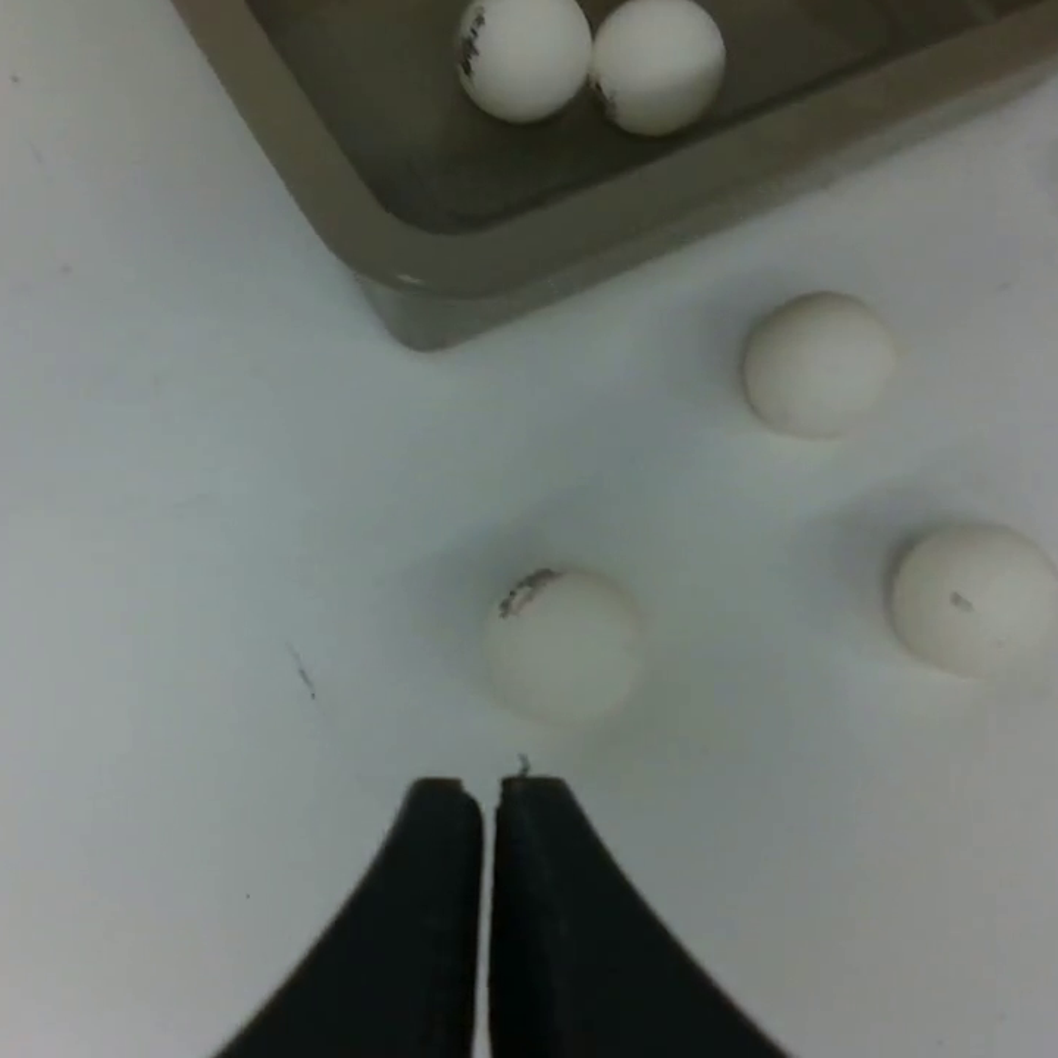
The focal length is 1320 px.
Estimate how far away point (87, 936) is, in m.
0.301
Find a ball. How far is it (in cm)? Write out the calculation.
Location: (974, 582)
Edges: (941, 667), (1009, 531)
Size in pixels = √((1009 - 941)² + (667 - 531)²) = 152 px
Physical size ≈ 3.8 cm
Distance from the camera = focal length × physical size / size in pixels = 1320 × 3.8 / 152 = 33.0 cm
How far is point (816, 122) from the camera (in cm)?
30.8
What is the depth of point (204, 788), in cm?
31.7
